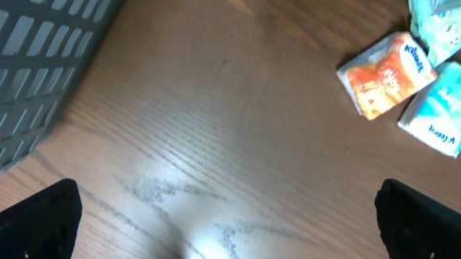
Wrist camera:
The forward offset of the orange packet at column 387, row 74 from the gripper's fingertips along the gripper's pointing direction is 180 millimetres.
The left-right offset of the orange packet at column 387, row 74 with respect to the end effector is 145 millimetres to the right.
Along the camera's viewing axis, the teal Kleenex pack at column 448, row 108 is 272 millimetres out.
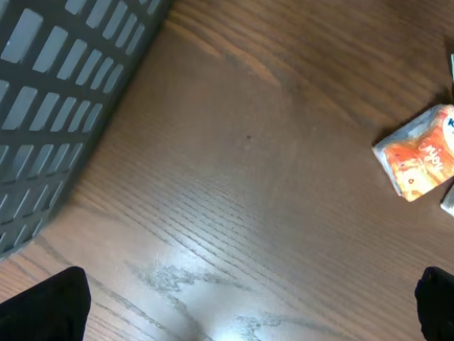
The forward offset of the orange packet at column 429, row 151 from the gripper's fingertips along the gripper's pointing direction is 180 millimetres.
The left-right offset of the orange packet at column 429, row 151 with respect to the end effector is 145 millimetres to the right.
